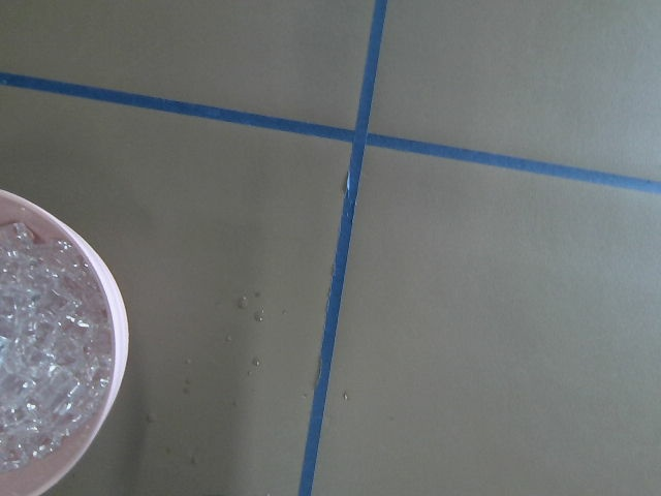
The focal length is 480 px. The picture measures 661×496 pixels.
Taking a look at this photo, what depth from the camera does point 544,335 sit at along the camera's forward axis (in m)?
0.394

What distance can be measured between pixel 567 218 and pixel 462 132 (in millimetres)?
114

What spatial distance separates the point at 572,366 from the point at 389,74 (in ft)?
0.934

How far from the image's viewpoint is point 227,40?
1.286 feet

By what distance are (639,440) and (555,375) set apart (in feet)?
0.296

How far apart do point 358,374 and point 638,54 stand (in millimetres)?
362

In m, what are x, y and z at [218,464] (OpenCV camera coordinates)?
(-0.090, 0.172, 0.377)

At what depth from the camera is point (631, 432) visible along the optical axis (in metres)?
0.394

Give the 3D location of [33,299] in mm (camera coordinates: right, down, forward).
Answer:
(-210, 37, 336)

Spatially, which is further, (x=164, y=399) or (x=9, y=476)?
(x=164, y=399)

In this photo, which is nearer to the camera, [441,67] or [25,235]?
[25,235]

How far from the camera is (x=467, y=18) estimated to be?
40.2cm

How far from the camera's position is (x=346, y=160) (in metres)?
0.393

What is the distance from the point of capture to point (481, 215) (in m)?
0.396

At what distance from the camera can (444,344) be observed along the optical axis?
1.279ft

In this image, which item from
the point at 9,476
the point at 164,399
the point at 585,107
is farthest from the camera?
the point at 585,107

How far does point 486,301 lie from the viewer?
393mm

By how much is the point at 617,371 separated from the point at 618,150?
186 mm

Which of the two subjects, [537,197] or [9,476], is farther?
[537,197]

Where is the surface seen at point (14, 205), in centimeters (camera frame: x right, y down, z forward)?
(-20.4, -2.7, 30.7)

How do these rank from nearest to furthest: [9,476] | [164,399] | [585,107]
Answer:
[9,476], [164,399], [585,107]

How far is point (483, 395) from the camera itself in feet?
1.279

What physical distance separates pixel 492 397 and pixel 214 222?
0.267 m
